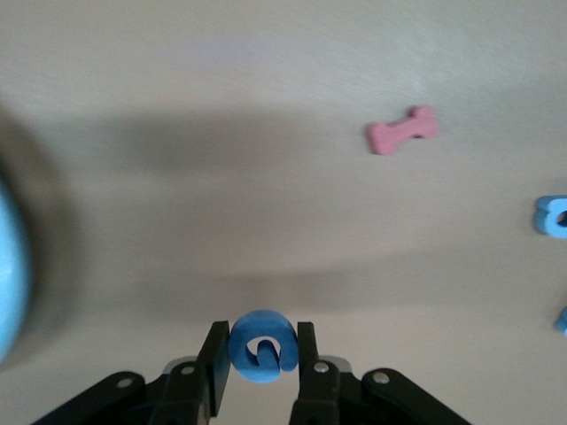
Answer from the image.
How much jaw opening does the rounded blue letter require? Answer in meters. About 0.029 m.
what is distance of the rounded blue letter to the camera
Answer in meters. About 0.147 m.
